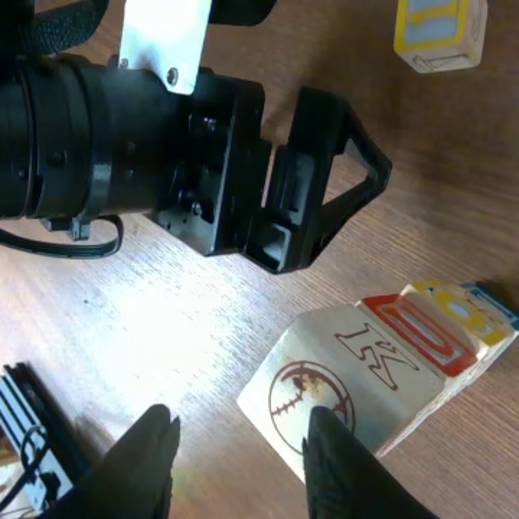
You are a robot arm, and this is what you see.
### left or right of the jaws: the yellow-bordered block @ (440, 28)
Right.

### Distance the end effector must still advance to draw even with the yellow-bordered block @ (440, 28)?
15.0cm.

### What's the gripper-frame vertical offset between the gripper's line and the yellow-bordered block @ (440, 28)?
7.8cm up.

